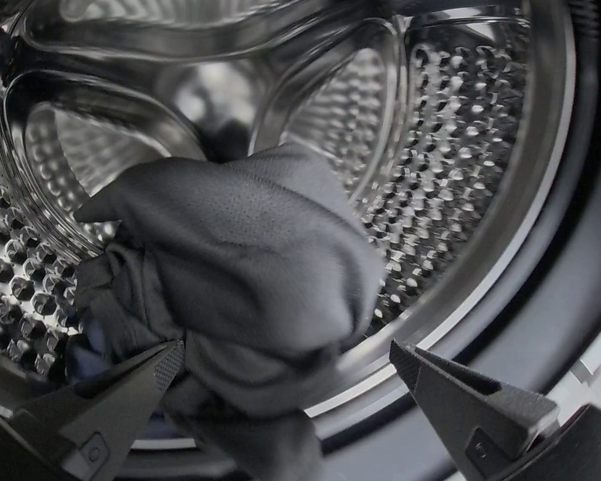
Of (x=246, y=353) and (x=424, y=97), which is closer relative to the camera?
(x=246, y=353)

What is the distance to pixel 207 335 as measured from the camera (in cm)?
9.9

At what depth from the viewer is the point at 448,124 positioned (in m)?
0.23

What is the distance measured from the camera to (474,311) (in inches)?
4.81

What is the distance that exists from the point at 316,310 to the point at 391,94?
1.094 ft

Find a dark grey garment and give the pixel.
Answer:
(257,251)

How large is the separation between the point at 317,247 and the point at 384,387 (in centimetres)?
10.6

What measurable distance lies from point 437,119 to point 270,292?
0.30m

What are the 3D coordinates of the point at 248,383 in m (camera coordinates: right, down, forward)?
(-0.025, 0.072, 0.097)

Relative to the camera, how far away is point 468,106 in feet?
0.64

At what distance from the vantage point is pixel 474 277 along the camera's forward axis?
0.13 m

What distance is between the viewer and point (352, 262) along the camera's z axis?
0.370 ft

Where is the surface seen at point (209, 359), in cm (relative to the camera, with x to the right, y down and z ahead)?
(-4.5, 6.0, 9.7)

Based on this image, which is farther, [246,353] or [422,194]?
[422,194]

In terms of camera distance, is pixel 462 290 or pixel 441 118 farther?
pixel 441 118

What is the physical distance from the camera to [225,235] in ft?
0.28

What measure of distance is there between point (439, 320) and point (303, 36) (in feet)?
0.88

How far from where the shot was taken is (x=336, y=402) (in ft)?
0.39
